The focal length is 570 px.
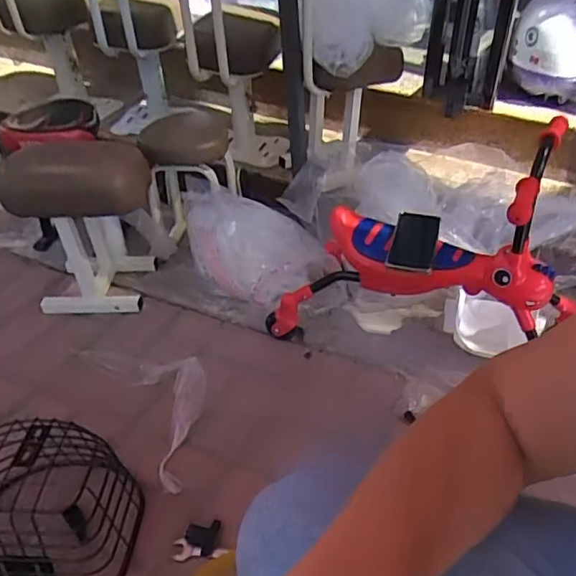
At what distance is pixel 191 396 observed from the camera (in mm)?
1011

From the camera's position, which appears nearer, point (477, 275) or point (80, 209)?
point (477, 275)

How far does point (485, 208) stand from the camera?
1182 mm

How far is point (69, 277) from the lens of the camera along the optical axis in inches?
50.67

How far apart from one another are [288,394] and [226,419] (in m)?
0.122

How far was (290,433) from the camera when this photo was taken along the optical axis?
98.5cm

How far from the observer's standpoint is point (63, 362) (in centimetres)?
108.8

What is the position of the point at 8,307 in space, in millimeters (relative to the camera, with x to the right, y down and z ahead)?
(-546, 45, 1206)

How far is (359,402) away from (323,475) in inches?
26.09

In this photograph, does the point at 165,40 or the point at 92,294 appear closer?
the point at 92,294

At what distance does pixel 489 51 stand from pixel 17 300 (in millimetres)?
1142

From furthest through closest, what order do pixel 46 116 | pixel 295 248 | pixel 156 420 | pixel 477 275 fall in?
pixel 46 116 > pixel 295 248 > pixel 156 420 > pixel 477 275

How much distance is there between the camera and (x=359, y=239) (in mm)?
991

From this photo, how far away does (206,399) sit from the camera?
1.015 metres

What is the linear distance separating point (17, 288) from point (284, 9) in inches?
32.12

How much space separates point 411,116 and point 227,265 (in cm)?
60.6

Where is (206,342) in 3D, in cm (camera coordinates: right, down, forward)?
(-15.6, 10.9, 112.9)

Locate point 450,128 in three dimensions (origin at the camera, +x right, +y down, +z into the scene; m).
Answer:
(0.384, -0.372, 1.337)

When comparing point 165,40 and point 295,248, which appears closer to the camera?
point 295,248

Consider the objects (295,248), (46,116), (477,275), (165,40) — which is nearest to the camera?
(477,275)

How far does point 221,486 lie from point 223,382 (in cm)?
21.3

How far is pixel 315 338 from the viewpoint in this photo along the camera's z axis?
112.8cm

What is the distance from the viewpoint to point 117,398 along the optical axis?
1041mm
